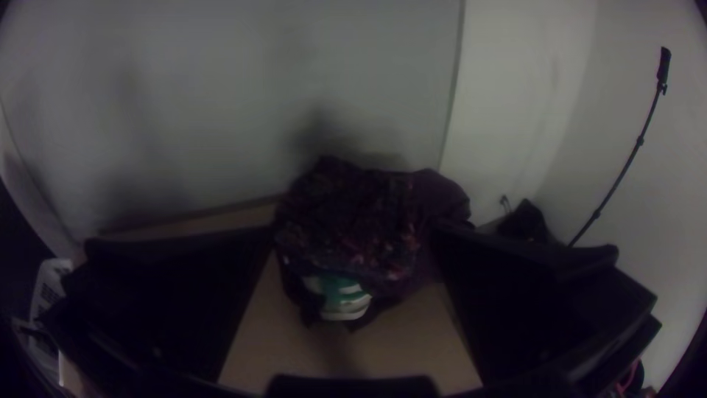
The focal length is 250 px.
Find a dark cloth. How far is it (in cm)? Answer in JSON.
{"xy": [357, 214], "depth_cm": 34.5}
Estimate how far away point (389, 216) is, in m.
0.337
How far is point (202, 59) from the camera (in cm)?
50.3
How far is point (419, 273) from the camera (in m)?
0.371
